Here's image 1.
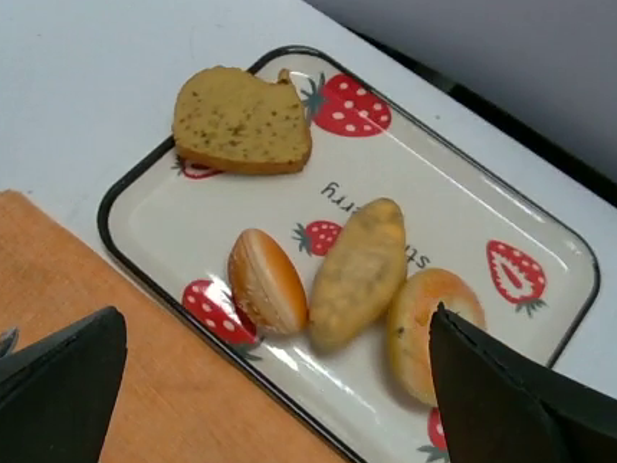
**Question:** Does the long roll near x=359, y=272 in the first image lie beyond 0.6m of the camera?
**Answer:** no

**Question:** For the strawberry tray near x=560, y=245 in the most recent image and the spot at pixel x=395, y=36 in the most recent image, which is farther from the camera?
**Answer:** spot at pixel x=395, y=36 in the most recent image

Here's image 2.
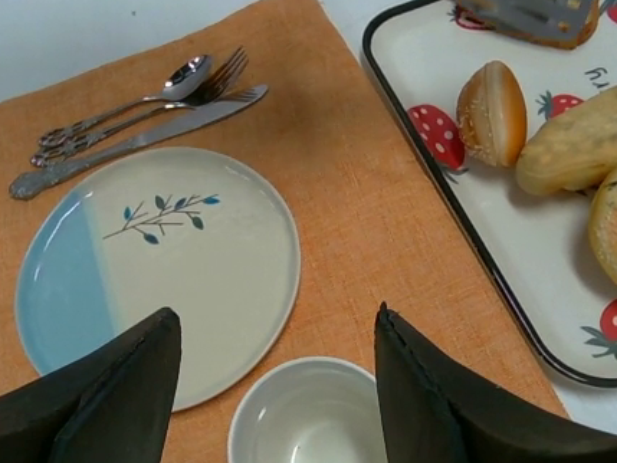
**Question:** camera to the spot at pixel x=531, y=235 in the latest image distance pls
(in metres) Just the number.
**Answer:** 0.395

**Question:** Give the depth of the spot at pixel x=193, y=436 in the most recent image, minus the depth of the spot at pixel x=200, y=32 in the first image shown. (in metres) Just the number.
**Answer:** -0.194

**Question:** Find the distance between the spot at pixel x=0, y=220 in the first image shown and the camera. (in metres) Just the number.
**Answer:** 0.421

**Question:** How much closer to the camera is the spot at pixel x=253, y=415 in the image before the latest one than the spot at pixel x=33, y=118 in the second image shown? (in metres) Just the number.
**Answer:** 0.102

